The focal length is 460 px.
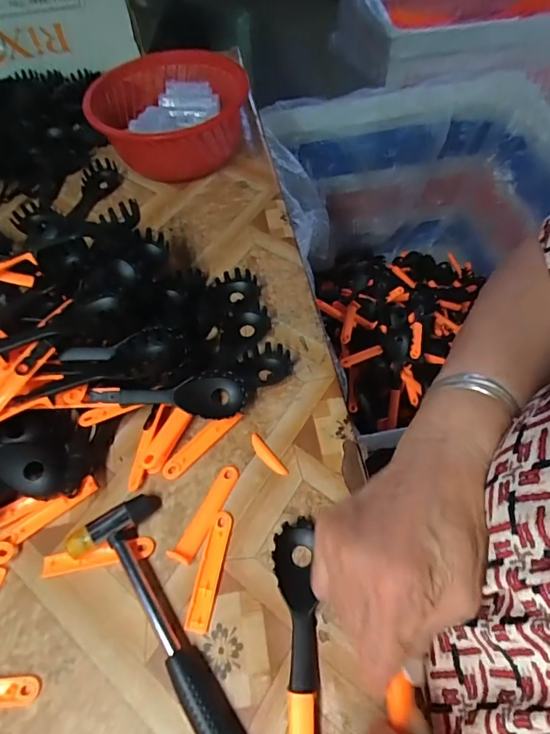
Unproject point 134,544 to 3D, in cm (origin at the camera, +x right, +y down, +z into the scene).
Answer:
(-10.0, 12.6, 33.0)

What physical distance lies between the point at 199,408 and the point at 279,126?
3.008 feet

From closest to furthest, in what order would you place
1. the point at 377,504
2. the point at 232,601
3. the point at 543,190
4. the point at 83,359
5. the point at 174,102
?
the point at 377,504 → the point at 232,601 → the point at 83,359 → the point at 174,102 → the point at 543,190

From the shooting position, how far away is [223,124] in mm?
528

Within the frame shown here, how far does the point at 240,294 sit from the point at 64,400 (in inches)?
7.41

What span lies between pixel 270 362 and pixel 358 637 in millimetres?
227

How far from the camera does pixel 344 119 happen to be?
3.729 ft

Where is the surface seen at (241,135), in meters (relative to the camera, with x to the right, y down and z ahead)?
(-0.041, -0.285, 0.572)

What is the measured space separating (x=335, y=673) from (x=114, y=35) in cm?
81.8

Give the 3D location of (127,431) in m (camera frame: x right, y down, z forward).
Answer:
(-0.121, 0.052, 0.379)

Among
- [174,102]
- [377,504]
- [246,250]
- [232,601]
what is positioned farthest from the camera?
[174,102]

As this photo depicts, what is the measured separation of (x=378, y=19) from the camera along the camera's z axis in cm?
158.7

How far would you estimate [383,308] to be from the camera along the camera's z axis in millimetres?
817

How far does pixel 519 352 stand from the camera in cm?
29.3

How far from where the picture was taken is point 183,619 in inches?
11.93

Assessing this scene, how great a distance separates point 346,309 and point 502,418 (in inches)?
19.30

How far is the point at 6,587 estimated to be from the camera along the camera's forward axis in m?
0.322

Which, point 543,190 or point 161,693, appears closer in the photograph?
point 161,693

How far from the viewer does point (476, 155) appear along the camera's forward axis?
3.950ft

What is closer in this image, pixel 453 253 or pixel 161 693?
pixel 161 693

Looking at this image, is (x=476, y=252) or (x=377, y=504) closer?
(x=377, y=504)

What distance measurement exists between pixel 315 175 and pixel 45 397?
40.71 inches

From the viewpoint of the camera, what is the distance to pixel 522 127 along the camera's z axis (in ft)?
3.503
